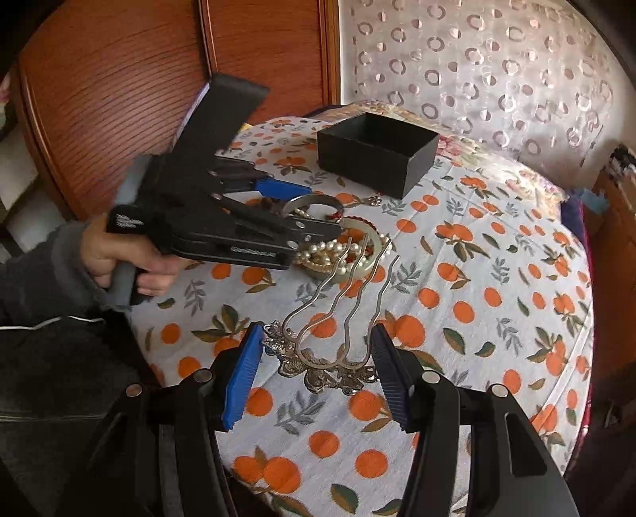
Query: Compared to the spot at column 183, row 229, how much farther from the lens is the spot at column 305, row 128?
Options: 14cm | 21cm | 32cm | 47cm
Result: 32cm
Query: How do the spot at column 497, row 353 and the hairpin at column 320, row 379 compare, which is closer to the camera?
Options: the spot at column 497, row 353 | the hairpin at column 320, row 379
Result: the hairpin at column 320, row 379
Query: Estimate the real-world distance between the spot at column 497, row 353 and the hairpin at column 320, row 379.
Options: 7cm | 15cm
Result: 15cm
